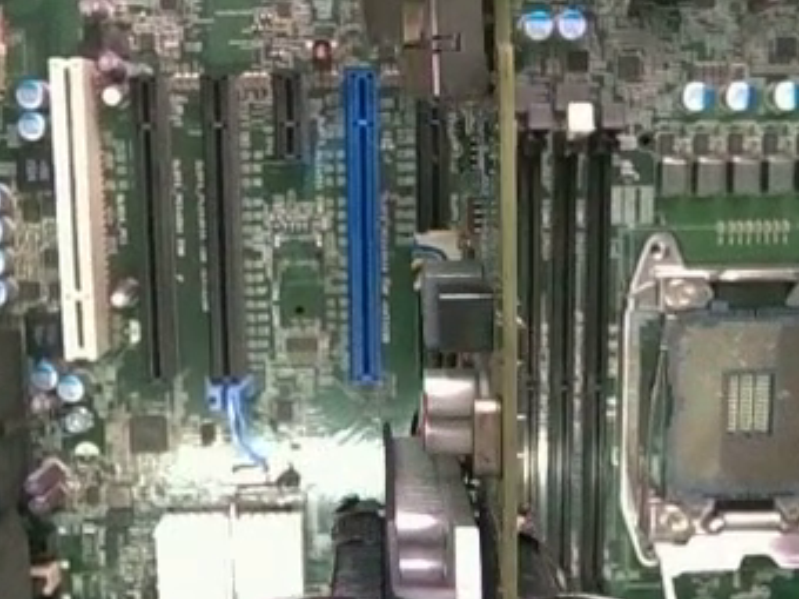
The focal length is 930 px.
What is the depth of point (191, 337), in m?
0.277
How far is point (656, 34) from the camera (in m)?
0.267
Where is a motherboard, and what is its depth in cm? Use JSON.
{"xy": [786, 132], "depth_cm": 27.0}
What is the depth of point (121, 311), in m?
0.275
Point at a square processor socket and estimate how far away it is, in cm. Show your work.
Location: (748, 438)
Opposite edges: (749, 499), (753, 313)
Size in the image = sqrt((753 - 749)**2 + (499 - 313)**2) = 186 px
Actual size ~ 5.7 cm
Distance from the camera = focal length * actual size / size in the image = 930 * 5.7 / 186 = 28.5 cm
